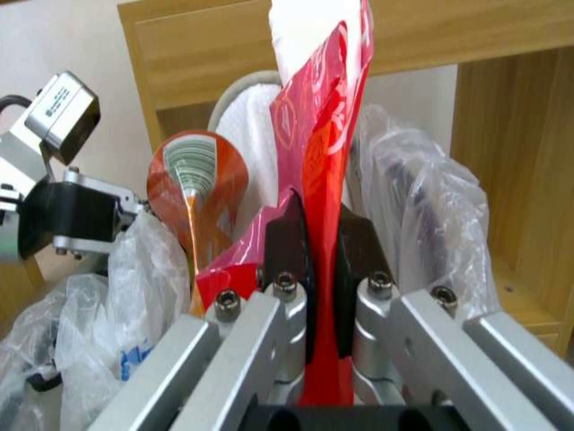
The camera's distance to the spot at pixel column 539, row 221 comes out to forty-six centimetres.
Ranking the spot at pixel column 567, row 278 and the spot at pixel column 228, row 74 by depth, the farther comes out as the spot at pixel column 567, row 278.
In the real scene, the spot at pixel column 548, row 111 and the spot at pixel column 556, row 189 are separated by nine centimetres, point to point.
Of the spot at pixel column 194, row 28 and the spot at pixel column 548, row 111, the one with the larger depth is the spot at pixel column 548, row 111.
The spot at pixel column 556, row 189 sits forty-two centimetres from the camera.
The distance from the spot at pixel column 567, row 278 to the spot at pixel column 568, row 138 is fifteen centimetres.
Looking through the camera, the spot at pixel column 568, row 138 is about forty centimetres away.
